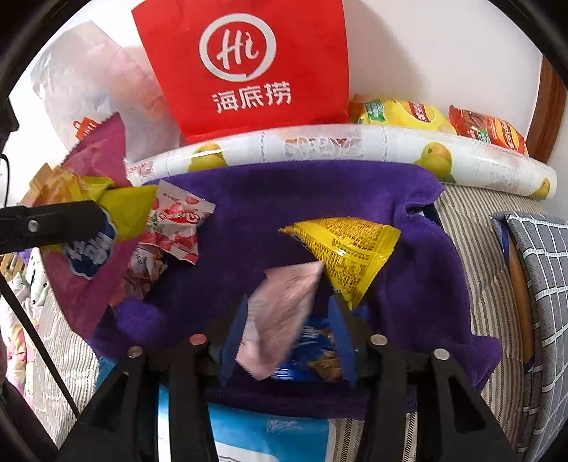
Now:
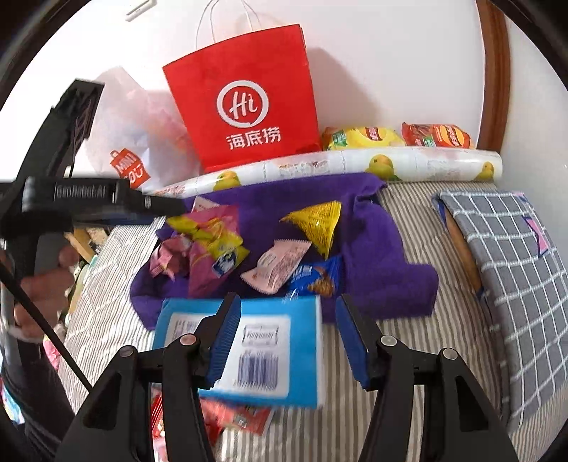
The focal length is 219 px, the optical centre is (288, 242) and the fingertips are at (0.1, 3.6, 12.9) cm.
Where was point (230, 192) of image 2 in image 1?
[211, 175]
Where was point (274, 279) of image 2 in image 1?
[266, 350]
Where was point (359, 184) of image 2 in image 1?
[406, 184]
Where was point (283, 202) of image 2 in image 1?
[287, 197]
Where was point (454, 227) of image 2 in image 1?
[516, 265]
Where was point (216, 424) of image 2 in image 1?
out of view
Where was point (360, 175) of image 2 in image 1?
[409, 169]
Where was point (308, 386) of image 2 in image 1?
out of view
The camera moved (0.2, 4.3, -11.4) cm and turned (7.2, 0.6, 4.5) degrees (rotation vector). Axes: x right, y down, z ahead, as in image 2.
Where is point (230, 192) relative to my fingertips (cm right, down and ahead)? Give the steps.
Match in image 1: (211, 175)
Lens distortion: too large to triangulate
Depth by eye ≈ 34.3 cm
Right of the camera ≈ -9.4 cm
Down from the camera ≈ -8.2 cm
From the fingertips = (right, down, depth) - fingertips = (-9.4, -8.2, 34.3) - (0.1, 3.6, 12.9) = (-9.5, -11.8, 21.4) cm
Between the fingers? no
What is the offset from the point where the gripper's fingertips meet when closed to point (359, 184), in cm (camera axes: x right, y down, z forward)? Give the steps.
Match in image 1: (406, 184)
Lens distortion: too large to triangulate
Depth by eye ≈ 30.0 cm
Right of the camera ≈ 10.2 cm
Down from the camera ≈ -8.3 cm
From the fingertips = (right, down, depth) - fingertips = (10.2, -8.3, 30.0) - (0.1, 3.6, 12.9) = (10.1, -11.9, 17.1) cm
Between the fingers? no
